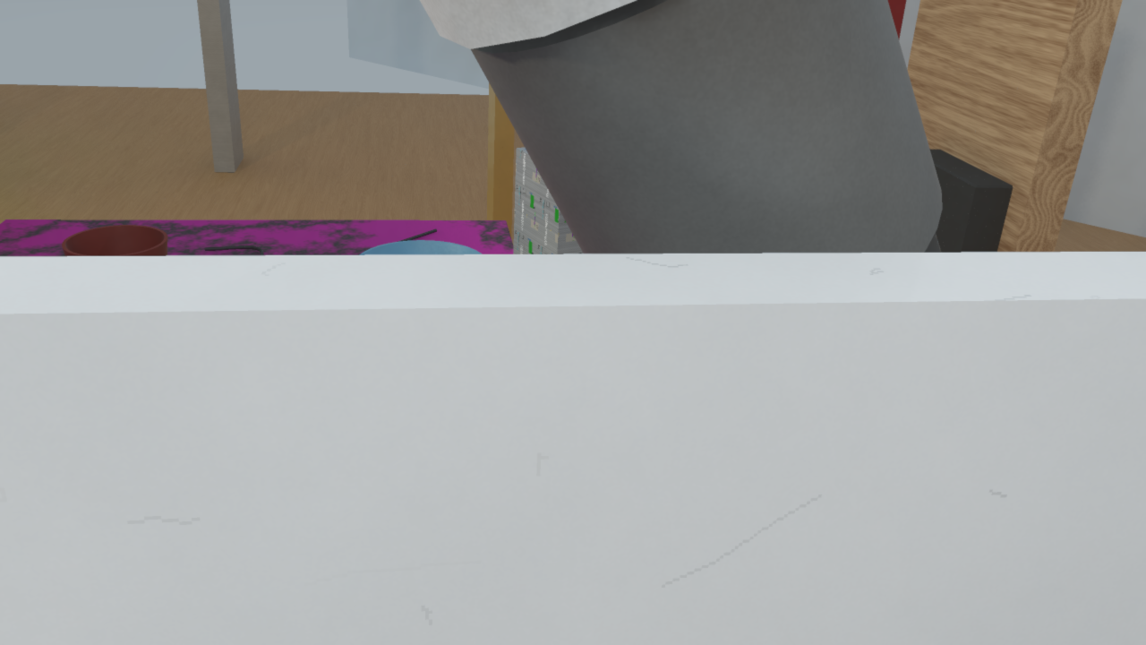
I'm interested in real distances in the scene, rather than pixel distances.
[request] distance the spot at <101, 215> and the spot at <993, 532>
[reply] Just about 3.462 m.
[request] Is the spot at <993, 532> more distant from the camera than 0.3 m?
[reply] No
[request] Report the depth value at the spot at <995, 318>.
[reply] Roughly 0.139 m.
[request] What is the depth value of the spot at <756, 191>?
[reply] 0.163 m from the camera.
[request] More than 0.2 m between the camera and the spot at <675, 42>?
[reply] No
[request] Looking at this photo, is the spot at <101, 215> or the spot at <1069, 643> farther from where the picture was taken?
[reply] The spot at <101, 215> sits farther back.
